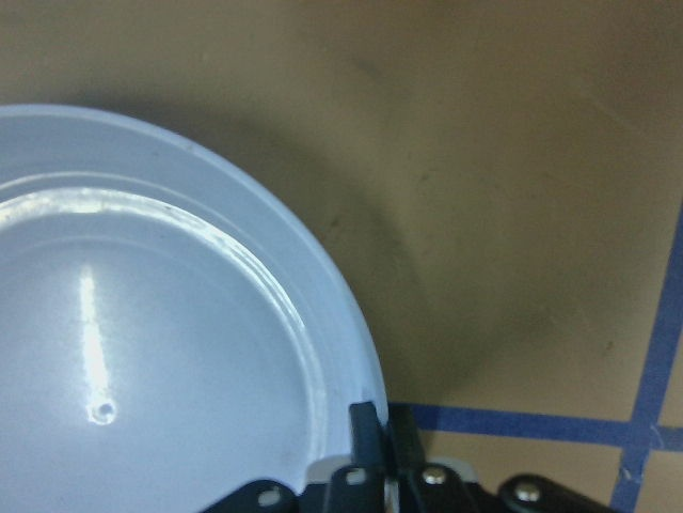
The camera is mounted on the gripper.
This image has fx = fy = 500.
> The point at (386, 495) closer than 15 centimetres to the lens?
Yes
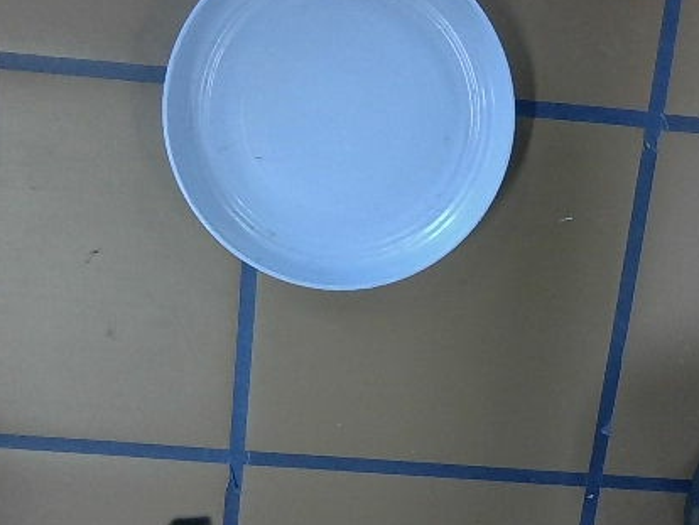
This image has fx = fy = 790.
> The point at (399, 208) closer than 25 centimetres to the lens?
No
